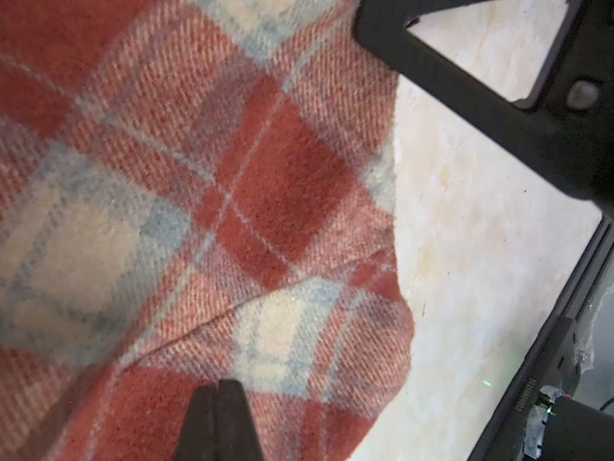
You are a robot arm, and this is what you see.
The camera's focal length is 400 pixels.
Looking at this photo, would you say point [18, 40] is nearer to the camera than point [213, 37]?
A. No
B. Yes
B
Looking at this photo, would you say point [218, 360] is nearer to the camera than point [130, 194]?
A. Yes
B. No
B
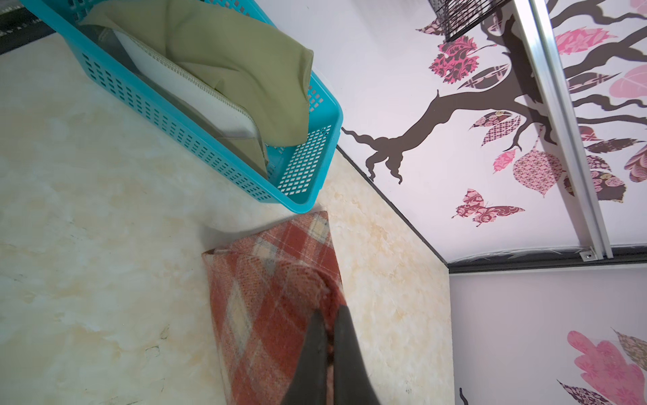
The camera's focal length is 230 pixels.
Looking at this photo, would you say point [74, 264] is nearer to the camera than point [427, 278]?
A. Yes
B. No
A
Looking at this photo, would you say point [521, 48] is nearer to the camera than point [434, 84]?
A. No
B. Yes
B
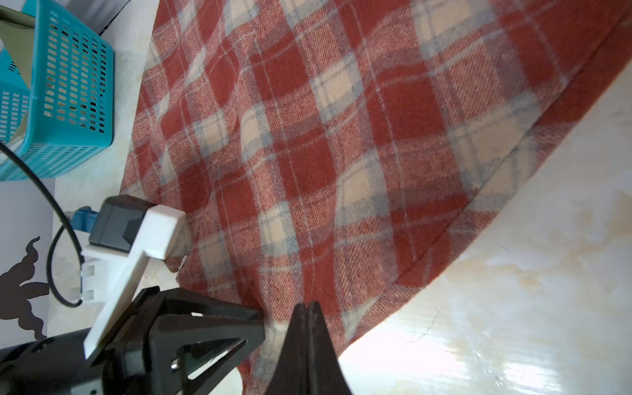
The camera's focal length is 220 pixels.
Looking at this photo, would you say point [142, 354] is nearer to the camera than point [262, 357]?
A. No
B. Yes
B
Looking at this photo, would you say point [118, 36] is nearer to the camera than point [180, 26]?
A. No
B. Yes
A
